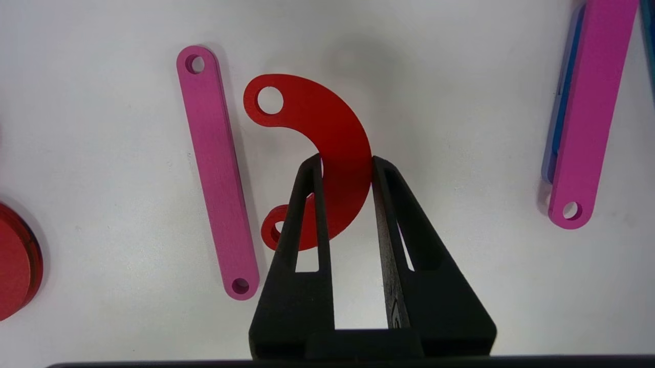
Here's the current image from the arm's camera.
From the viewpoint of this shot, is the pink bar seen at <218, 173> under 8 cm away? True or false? False
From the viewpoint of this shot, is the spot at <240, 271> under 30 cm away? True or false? True
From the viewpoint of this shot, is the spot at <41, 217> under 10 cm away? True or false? False
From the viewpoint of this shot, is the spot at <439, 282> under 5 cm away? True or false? False
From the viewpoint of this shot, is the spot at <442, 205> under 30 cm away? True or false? True
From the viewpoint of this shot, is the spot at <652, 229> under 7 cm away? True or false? False
